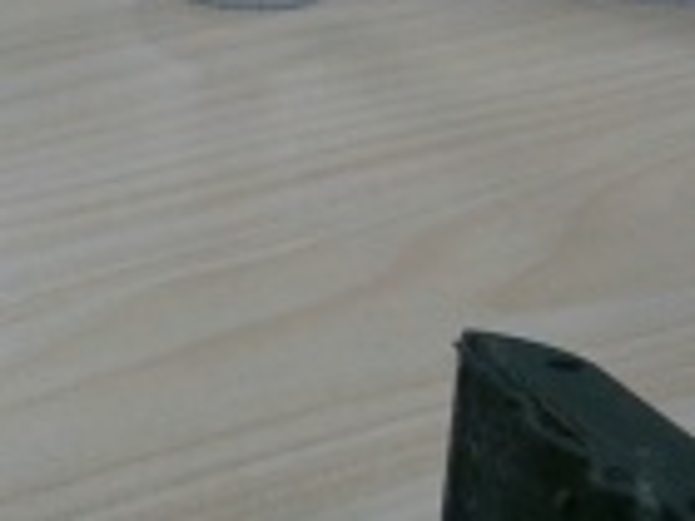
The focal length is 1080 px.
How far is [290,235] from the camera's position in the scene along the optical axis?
0.717 ft

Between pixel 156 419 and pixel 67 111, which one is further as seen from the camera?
pixel 67 111

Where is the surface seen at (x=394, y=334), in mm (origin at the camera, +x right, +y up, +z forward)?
(7, -13, 198)

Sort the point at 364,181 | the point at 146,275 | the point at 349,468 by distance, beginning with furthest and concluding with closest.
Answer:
the point at 364,181
the point at 146,275
the point at 349,468

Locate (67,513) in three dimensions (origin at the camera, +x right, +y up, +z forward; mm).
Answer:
(-41, -37, 152)

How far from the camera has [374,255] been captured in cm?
21.7

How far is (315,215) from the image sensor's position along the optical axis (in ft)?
0.743

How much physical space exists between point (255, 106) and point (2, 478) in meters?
0.129

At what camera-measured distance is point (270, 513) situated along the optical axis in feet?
0.523

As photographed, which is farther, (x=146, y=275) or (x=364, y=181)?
(x=364, y=181)

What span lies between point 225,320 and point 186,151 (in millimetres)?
59

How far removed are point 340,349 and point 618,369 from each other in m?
0.048

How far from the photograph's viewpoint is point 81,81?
26.0cm

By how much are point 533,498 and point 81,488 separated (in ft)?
0.279

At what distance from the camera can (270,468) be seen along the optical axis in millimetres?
167

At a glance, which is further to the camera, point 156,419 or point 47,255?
point 47,255

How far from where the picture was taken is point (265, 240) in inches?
8.51

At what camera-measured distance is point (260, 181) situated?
0.234 meters

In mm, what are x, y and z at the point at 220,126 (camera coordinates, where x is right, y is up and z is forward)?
(-30, 31, 250)

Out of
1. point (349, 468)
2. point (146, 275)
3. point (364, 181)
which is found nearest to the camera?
point (349, 468)

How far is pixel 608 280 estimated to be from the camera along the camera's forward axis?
0.223 m

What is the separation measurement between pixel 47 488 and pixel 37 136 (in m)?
0.106

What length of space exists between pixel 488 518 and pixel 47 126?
0.560ft
